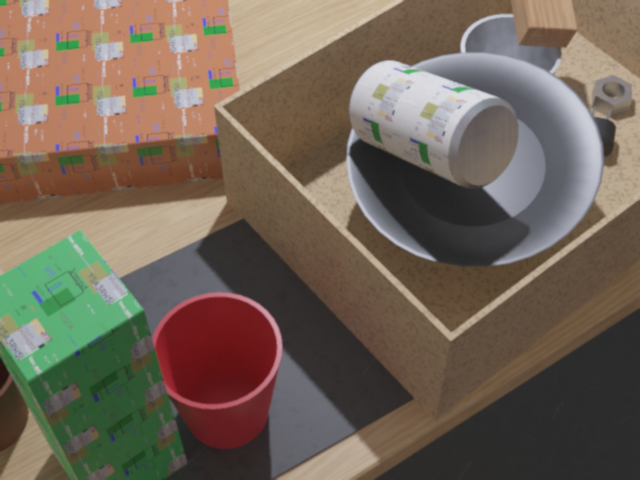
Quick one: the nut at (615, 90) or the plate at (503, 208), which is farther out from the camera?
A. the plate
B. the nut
B. the nut
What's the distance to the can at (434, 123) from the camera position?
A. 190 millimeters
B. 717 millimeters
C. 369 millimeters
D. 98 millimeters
B. 717 millimeters
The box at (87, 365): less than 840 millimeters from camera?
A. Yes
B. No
A. Yes
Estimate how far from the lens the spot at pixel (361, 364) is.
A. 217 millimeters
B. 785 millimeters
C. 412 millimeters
B. 785 millimeters
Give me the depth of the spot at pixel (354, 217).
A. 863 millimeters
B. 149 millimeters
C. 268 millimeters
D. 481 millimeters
A. 863 millimeters
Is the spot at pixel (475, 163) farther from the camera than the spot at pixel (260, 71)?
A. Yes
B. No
B. No
